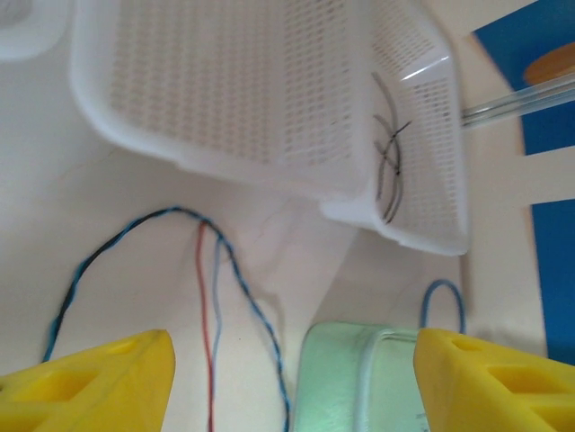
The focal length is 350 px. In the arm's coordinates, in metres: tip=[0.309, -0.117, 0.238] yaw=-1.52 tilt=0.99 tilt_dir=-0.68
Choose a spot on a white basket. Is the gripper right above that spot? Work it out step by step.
White basket: pixel (225, 90)
Going straight down, the gripper lands at: (70, 317)
Gap right in the picture ≈ 0.114 m
Gap up in the picture ≈ 0.222 m
Picture right, in the arm's axes = (cos(yaw), sin(yaw)) = (cos(-1.52), sin(-1.52)) = (0.051, -0.999)
Picture up, in the arm's axes = (-sin(yaw), cos(yaw)) = (0.999, 0.051)
Move = gap right · picture right + gap up · picture up = 0.114 · (0.051, -0.999) + 0.222 · (0.999, 0.051) = (0.228, -0.103) m
Goal = tip + move = (0.309, -0.117) + (0.228, -0.103) = (0.537, -0.220) m
Distance to move = √(0.228² + (-0.103)²) = 0.250 m
Lined up (within 0.02 m)? 0.250 ≥ 0.02, so no
